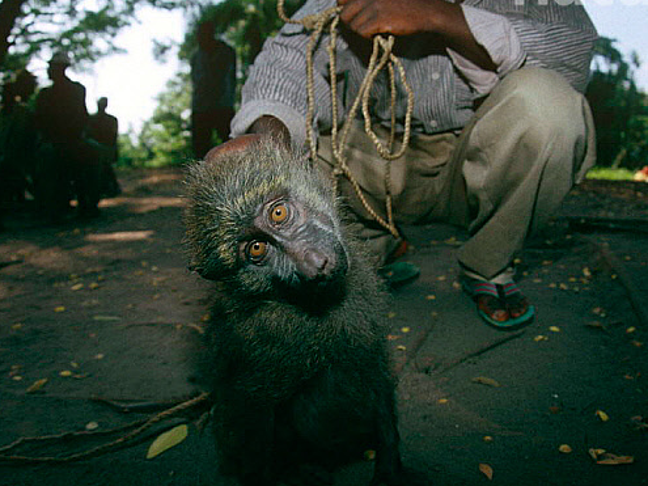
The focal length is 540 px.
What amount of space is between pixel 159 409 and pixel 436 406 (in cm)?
127

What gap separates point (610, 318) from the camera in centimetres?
293

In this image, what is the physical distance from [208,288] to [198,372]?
85cm

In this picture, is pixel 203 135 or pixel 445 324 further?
pixel 203 135

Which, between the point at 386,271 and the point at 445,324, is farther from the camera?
the point at 386,271

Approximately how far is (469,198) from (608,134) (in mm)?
14376

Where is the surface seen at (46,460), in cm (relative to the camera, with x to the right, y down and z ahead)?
(-109, 86, 212)

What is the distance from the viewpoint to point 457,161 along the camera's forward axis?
10.3 feet

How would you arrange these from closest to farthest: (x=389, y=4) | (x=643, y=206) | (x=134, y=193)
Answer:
(x=389, y=4), (x=643, y=206), (x=134, y=193)

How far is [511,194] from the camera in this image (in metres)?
2.83

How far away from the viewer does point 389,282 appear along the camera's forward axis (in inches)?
140

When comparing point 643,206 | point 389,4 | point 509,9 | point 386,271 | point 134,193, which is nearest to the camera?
point 389,4

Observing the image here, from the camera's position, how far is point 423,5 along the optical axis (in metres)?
2.48

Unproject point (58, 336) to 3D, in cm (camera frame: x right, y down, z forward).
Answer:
(-167, 59, 341)

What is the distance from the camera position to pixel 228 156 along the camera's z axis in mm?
2009

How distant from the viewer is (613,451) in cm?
192

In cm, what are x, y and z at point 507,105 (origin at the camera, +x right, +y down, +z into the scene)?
(93, -70, 272)

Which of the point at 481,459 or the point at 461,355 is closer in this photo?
the point at 481,459

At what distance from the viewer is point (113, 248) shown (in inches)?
223

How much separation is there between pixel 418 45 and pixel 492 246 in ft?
3.80

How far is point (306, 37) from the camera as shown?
9.06ft

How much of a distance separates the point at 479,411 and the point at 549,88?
5.32 ft

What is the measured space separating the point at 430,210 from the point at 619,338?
50.9 inches
